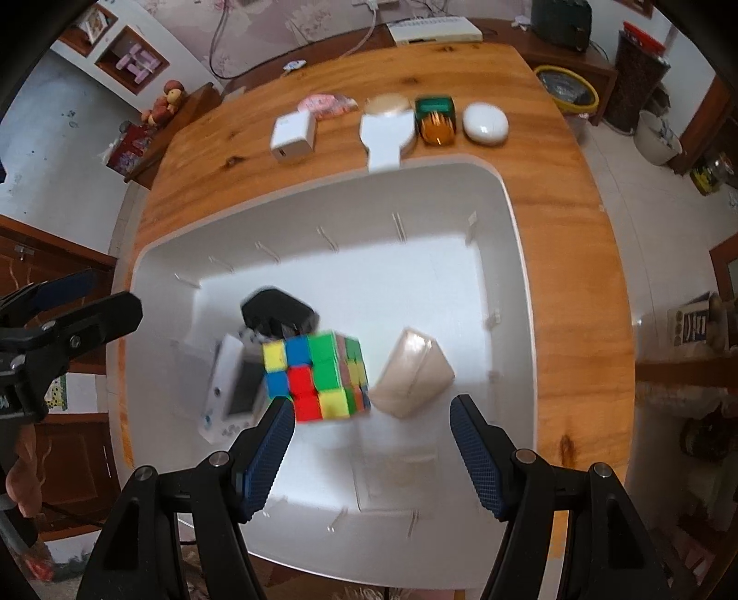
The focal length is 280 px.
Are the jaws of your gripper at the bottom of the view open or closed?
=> Open
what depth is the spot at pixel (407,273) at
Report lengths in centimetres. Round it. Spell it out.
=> twenty-two centimetres
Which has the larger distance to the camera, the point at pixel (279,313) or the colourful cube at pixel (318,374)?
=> the point at pixel (279,313)
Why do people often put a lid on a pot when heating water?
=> A lid keeps heat in, so the water boils faster.
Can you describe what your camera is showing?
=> A gripper is held over a large pale bin on a wooden table, with a colourful puzzle cube, a beige angular object and other small items inside, and more small items lined up on the table behind it.
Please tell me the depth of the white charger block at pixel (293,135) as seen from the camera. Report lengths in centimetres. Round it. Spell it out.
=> twenty-four centimetres
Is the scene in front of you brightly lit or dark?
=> Bright
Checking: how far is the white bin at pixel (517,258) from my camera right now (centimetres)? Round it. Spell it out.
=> twelve centimetres
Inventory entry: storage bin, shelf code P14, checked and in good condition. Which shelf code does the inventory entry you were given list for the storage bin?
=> The shelf code listed is P14.
